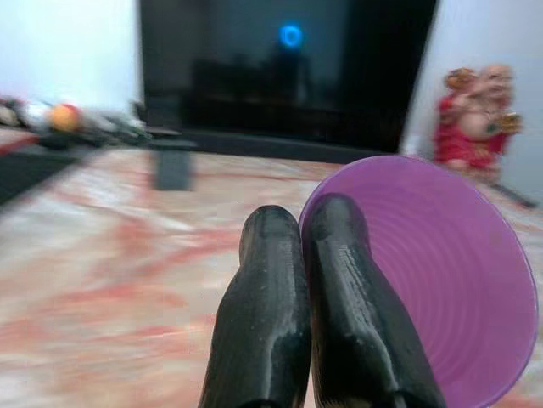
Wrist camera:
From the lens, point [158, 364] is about 25.4 centimetres away.
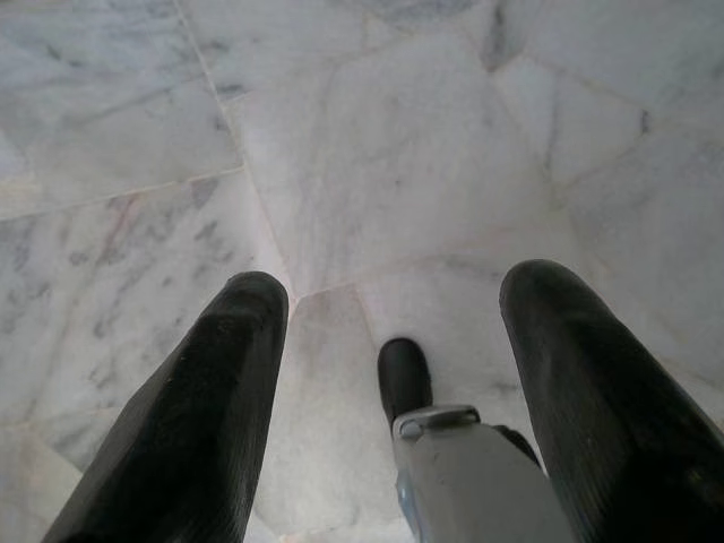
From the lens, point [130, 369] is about 67.2 centimetres away.
